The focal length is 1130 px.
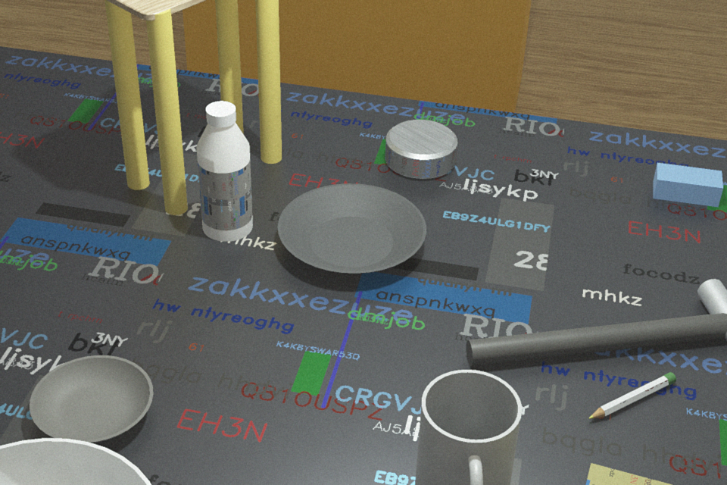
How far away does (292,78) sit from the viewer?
2742 millimetres

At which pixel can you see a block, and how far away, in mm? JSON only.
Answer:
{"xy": [687, 184], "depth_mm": 1287}

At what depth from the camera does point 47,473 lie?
0.903m

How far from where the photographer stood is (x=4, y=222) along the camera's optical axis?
123.9 cm

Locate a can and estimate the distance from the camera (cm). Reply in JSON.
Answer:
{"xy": [421, 149], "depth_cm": 131.2}

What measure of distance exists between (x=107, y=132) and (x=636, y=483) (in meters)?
0.776

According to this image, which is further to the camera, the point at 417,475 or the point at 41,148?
the point at 41,148

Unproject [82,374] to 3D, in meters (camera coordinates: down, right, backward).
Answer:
(0.122, -0.260, -1.043)

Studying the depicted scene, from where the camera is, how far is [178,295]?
115.0cm

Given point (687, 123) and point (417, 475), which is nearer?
point (417, 475)

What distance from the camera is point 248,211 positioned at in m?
1.216

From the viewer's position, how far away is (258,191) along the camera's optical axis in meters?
1.298

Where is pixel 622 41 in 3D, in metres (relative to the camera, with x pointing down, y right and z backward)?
(-0.557, 0.716, -3.124)

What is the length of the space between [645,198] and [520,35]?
1.312 m

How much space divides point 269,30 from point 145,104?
0.906ft

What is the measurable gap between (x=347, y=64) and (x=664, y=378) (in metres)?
1.748

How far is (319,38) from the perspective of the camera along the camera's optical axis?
2660mm

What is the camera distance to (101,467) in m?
0.894

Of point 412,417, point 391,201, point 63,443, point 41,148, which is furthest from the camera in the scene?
point 41,148
